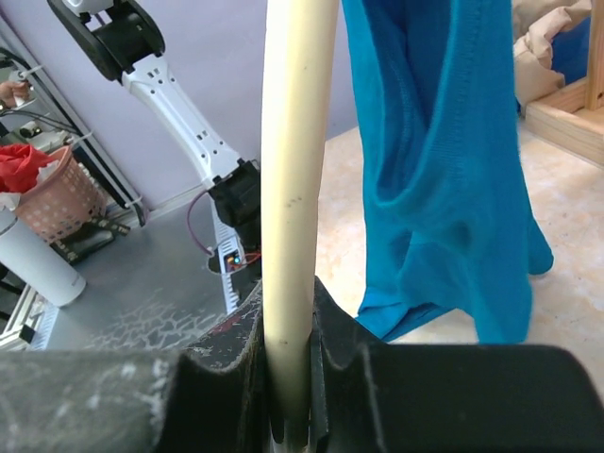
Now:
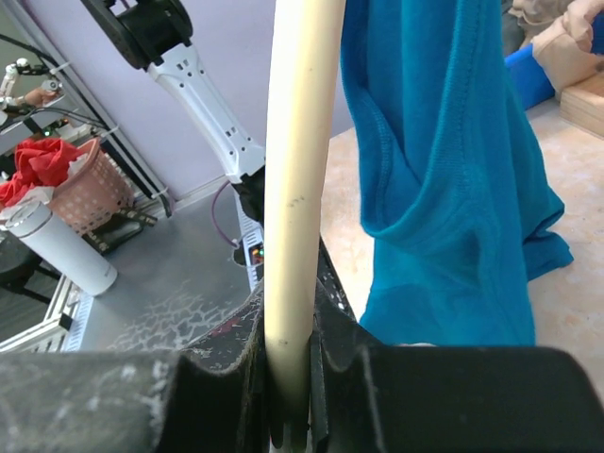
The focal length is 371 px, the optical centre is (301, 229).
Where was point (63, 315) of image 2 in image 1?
[25, 327]
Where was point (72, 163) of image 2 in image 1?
[41, 169]
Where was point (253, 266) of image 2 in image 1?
[228, 274]
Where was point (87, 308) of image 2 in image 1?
[51, 319]
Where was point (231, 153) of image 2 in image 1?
[203, 156]
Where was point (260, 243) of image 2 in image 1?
[236, 251]
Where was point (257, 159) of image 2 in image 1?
[230, 163]
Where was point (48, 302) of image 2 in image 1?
[8, 316]
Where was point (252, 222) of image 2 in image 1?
[228, 229]
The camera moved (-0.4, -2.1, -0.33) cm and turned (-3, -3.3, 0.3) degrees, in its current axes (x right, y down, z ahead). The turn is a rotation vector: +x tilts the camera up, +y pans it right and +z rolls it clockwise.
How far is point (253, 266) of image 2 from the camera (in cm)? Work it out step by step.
Match in image 1: (228, 274)
Lens distortion: small
Corrected for the turn = (228, 274) rotated by (3, 3.3, -0.3) degrees = (250, 254)
Parallax in y = 254 - 266 = -12 px
Pixels from centre = 254 - 229 = 25 px
Depth = (focal length · move down - pixels from centre · move ahead) / parallax = (371 · (-2.1) - 25 · (-0.33)) / (-12) = (-779.1 - (-8.25)) / (-12) = -770.85 / (-12) = 64.2 cm
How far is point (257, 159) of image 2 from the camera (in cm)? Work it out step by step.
Match in image 1: (230, 163)
Lens distortion: small
Corrected for the turn = (230, 163) rotated by (3, 3.3, -0.3) degrees = (251, 144)
Parallax in y = 144 - 159 = -15 px
Pixels from centre = 144 - 229 = -85 px
Depth = (focal length · move down - pixels from centre · move ahead) / parallax = (371 · (-2.1) - (-85) · (-0.33)) / (-15) = (-779.1 - 28.05) / (-15) = -807.15 / (-15) = 53.8 cm
